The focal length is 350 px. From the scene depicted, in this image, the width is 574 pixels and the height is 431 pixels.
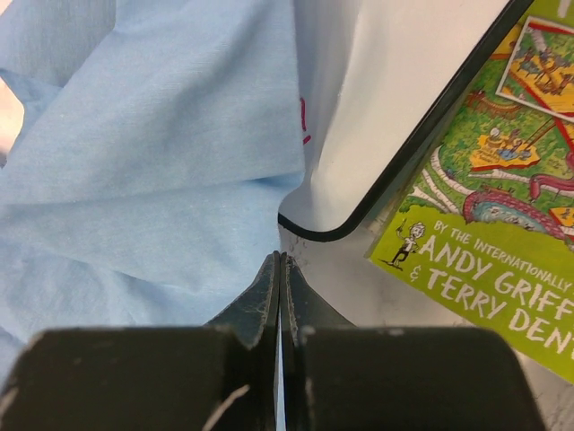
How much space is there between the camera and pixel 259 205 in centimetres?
15.9

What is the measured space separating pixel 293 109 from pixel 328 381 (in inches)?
4.89

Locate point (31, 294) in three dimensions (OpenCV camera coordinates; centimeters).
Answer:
(-15.5, 4.8, 21.2)

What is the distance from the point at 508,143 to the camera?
6.04 inches

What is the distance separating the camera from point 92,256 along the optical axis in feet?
0.592

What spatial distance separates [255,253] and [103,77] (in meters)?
0.102

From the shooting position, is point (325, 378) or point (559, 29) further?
point (559, 29)

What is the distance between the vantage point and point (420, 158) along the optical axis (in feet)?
0.522

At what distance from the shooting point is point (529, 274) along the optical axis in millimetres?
150

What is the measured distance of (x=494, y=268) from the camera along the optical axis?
0.151 meters

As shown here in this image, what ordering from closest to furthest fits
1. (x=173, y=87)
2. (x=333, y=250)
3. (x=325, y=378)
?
1. (x=325, y=378)
2. (x=173, y=87)
3. (x=333, y=250)

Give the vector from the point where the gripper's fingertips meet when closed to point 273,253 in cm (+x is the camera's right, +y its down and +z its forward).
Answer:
(-0.3, -0.5, -0.2)

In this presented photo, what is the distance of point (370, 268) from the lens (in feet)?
0.668

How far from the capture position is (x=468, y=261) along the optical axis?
152 millimetres

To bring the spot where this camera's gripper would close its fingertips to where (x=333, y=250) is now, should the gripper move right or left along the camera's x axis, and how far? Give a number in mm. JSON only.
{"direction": "right", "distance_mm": 30}

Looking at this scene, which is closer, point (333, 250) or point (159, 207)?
point (159, 207)

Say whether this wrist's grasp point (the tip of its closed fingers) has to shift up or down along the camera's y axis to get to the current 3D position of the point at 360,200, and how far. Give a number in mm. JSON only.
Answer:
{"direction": "up", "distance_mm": 28}

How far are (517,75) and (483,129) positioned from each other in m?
0.029

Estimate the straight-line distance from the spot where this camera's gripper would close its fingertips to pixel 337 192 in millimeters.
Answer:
42

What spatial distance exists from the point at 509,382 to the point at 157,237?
164 mm

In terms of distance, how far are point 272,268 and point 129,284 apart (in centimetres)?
11.0

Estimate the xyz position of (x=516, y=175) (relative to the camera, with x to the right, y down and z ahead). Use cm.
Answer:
(10.1, -1.8, 15.2)

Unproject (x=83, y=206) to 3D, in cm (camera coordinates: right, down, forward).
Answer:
(-9.6, -0.4, 16.6)

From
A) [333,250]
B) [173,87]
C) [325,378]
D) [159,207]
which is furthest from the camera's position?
[333,250]

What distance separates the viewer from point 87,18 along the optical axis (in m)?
0.170

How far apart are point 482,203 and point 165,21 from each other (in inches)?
6.16

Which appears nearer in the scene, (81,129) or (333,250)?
(81,129)
